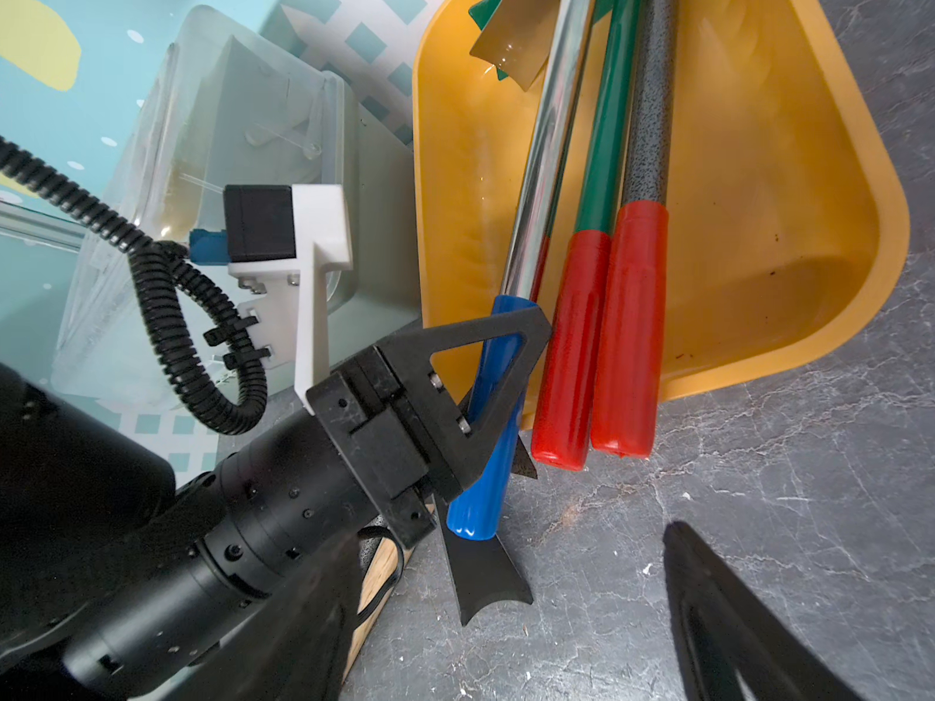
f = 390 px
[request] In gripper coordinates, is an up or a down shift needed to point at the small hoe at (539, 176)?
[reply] Up
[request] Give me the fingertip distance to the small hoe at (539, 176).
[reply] About 17.5cm
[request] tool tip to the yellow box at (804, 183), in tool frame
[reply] 15.9cm right, 6.4cm up and 16.3cm forward
